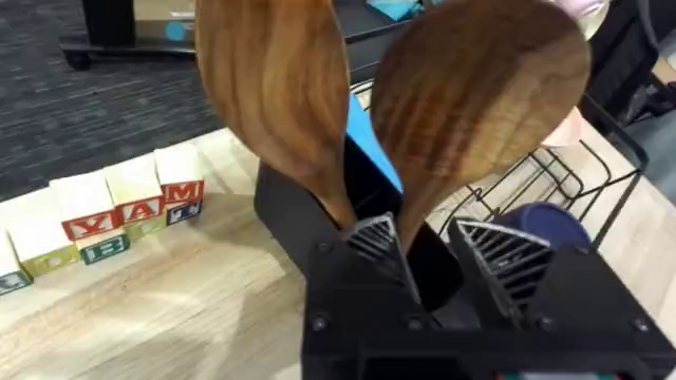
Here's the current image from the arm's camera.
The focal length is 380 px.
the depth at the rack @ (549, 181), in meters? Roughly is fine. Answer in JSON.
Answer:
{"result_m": 0.53}
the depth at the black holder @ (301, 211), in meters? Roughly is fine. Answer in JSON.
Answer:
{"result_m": 0.24}
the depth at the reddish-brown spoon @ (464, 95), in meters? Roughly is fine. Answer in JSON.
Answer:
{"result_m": 0.16}
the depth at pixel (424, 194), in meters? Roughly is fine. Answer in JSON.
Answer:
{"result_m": 0.17}
